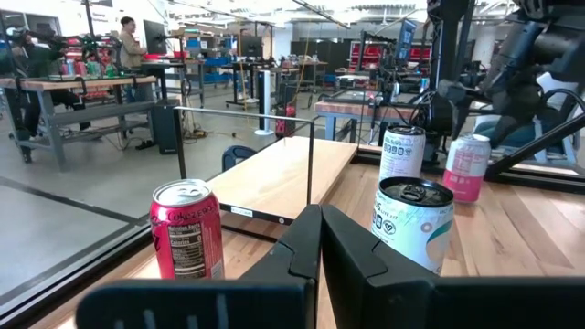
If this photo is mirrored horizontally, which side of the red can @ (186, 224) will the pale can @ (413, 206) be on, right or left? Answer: left
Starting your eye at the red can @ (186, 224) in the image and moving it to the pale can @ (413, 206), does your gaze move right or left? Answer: right
